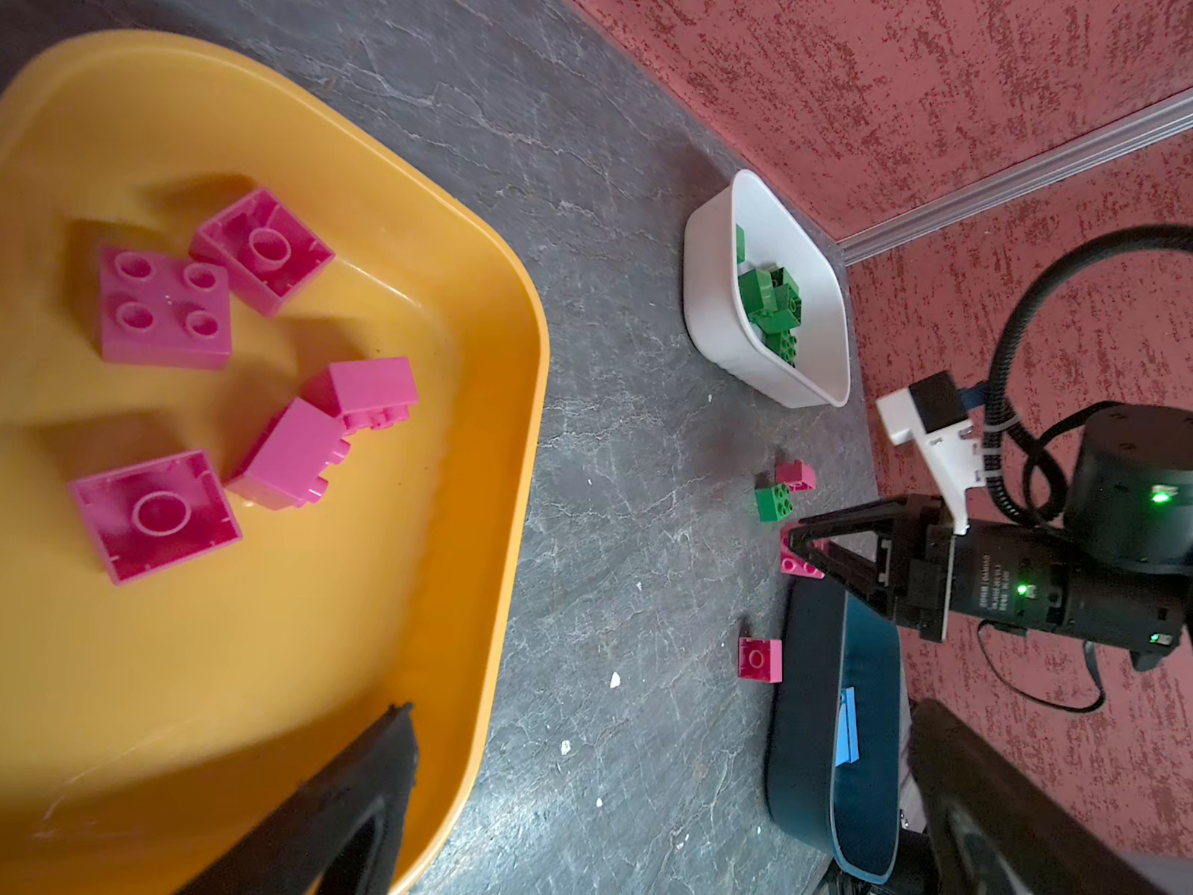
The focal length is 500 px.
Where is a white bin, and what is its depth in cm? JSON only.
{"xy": [725, 212], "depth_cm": 41.8}
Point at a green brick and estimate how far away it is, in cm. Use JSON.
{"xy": [770, 498], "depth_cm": 49.6}
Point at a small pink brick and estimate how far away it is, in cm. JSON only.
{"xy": [298, 445], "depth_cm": 18.2}
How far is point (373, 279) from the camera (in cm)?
24.2
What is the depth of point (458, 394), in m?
0.263
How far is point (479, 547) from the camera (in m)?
0.219
